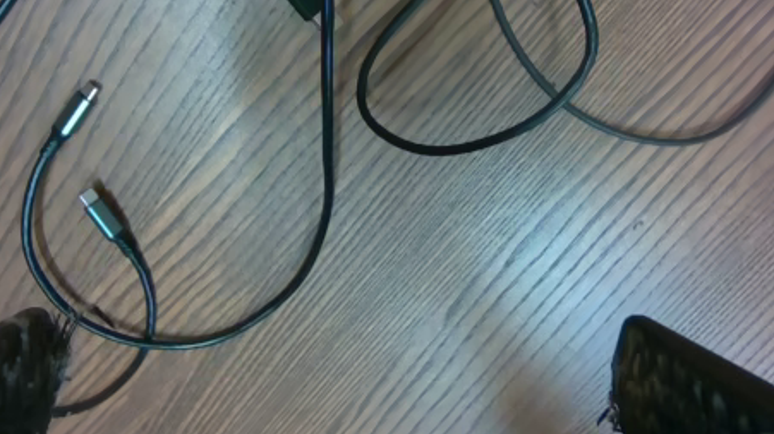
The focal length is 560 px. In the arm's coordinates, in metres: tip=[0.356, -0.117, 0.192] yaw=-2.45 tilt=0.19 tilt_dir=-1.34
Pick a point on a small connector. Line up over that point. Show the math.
Small connector: at (79, 105)
Going straight down, the gripper lands at: (316, 106)
Error right in the image ≈ -0.117 m
Error up in the image ≈ 0.003 m
Image right, in the arm's axes = (cos(yaw), sin(yaw)) = (cos(-2.45), sin(-2.45)) = (-0.770, -0.638)
Image up, in the arm's axes = (-sin(yaw), cos(yaw)) = (0.638, -0.770)
Move = error right × image right + error up × image up = -0.117 × (-0.770, -0.638) + 0.003 × (0.638, -0.770) = (0.092, 0.072) m
Goal = tip + move = (0.356, -0.117) + (0.092, 0.072) = (0.448, -0.045) m
Length of the move = √(0.092² + 0.072²) = 0.117 m
Already lined up (within 0.02 m)? 0.117 ≥ 0.02, so no
